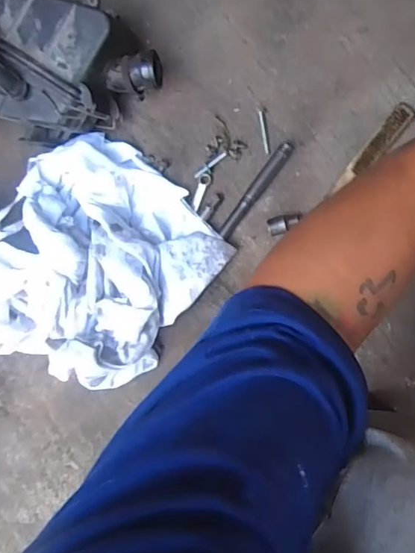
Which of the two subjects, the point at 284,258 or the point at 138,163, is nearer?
the point at 284,258

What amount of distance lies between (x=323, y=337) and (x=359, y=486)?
0.241 feet

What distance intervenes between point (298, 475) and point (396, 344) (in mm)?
410

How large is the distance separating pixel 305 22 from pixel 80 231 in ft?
1.264

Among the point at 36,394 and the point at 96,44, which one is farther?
the point at 36,394

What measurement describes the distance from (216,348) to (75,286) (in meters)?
0.399

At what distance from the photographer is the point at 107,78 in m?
0.609

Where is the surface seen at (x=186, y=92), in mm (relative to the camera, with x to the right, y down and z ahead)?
(-24, -241, 650)

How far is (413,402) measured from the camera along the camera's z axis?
577 mm

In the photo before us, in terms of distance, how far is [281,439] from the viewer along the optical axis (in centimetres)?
22.1

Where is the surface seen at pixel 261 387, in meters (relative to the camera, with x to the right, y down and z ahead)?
(0.027, 0.050, 0.234)

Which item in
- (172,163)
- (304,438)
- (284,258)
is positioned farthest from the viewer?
(172,163)

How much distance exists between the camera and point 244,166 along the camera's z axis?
0.628m

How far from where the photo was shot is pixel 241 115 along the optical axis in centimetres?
62.9

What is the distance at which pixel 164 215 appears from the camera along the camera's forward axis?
2.084 feet

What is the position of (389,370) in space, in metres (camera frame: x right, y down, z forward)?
(0.222, 0.112, 0.585)

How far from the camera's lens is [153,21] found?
0.659 meters

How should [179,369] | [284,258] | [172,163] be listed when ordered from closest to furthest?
[179,369], [284,258], [172,163]

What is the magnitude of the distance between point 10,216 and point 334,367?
524 millimetres

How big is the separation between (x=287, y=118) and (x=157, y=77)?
0.165m

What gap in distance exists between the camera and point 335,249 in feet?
0.955

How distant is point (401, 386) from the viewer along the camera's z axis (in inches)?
22.90

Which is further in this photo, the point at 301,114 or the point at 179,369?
the point at 301,114
